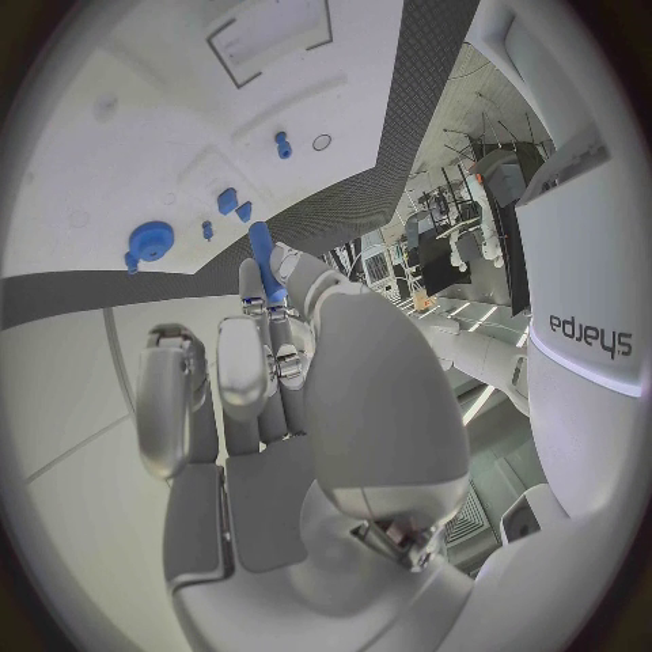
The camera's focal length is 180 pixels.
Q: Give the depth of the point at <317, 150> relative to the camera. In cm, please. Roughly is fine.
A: 18 cm.
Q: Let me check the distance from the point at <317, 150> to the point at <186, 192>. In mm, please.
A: 151 mm.
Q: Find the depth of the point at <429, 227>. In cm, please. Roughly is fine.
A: 201 cm.
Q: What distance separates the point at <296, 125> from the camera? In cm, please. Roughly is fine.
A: 13 cm.
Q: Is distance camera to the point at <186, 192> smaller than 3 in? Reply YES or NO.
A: NO.
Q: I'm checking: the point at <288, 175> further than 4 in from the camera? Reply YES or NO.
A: YES.
